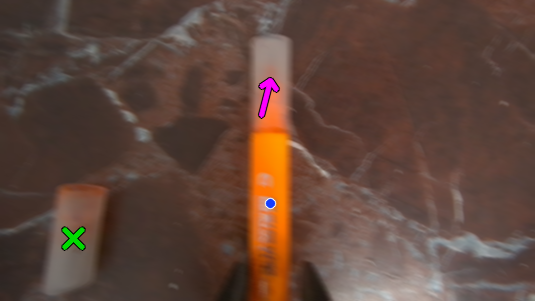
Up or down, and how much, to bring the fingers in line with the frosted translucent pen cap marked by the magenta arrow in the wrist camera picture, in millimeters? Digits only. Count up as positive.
+64

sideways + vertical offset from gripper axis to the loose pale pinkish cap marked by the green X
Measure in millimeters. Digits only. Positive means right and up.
-75, +15

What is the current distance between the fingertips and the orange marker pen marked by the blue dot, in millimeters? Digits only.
29

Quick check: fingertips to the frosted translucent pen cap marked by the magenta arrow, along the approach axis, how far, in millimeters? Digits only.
33

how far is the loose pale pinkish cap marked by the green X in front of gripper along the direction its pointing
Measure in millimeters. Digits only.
6

